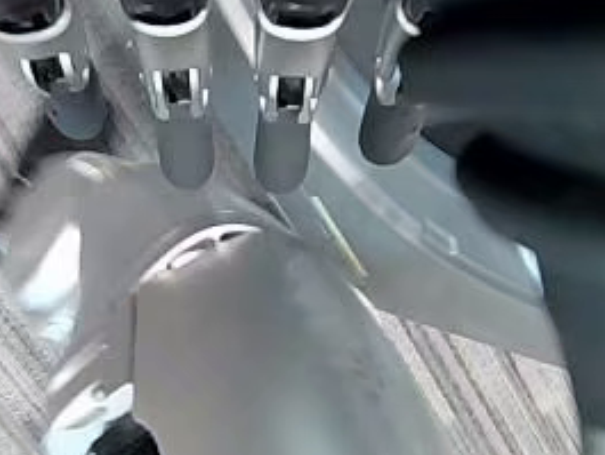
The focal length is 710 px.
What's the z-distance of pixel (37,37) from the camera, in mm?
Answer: 128 millimetres
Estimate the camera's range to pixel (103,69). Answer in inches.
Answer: 27 inches
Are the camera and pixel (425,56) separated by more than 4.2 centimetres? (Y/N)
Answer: Y
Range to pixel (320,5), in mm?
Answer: 126 millimetres
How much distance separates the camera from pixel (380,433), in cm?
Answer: 18 centimetres
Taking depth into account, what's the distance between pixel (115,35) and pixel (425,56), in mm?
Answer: 659 millimetres
